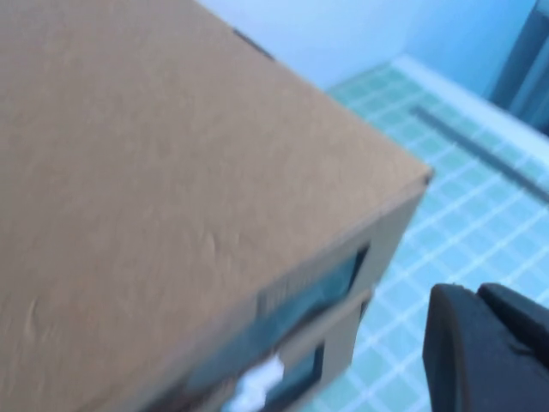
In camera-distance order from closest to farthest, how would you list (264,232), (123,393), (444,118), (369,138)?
1. (123,393)
2. (264,232)
3. (369,138)
4. (444,118)

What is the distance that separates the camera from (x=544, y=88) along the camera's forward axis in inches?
49.98

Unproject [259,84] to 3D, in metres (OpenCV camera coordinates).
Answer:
(-0.007, -0.091, 0.368)

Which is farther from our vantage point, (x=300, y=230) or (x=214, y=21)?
(x=214, y=21)

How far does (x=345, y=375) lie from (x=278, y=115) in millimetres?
300

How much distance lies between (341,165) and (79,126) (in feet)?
0.536

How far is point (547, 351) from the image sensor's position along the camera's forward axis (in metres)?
0.085

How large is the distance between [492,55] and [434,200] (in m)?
0.647

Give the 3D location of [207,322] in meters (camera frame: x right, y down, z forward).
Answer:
(-0.029, 0.052, 0.246)

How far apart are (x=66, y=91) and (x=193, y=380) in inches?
7.97

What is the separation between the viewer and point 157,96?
348mm

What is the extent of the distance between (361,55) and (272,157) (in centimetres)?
57.9

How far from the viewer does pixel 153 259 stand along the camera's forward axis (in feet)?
0.867

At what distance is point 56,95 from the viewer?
0.339 m

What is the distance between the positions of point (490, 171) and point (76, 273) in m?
0.634

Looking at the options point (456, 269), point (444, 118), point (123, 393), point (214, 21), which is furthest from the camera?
point (444, 118)

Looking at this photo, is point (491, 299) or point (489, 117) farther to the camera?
point (489, 117)

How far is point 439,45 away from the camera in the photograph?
0.985 m

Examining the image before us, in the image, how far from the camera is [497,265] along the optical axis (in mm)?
632

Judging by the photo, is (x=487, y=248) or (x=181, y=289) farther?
(x=487, y=248)

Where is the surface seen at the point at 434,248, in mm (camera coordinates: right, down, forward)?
(203, 44, 640)

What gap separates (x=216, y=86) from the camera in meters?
0.361

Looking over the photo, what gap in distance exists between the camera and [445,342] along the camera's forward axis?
0.330ft
